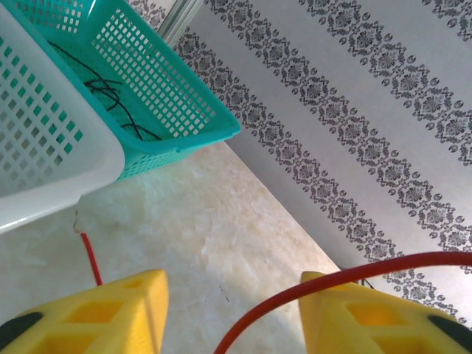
[request] If this photo were printed on thin paper and viewed from the back against a light, which side would the white basket seen at (61, 154) be on, right or left? Return JSON.
[reply] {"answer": "right"}
[request] To push the white basket seen at (61, 154) off the nearer of the photo's left and right edges, which side of it do I poke, left or right? Return JSON.
[reply] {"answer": "right"}
[request] Is the teal basket seen at (159, 110) closer to the image's right edge than to its left edge? Return JSON.
[reply] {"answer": "no"}
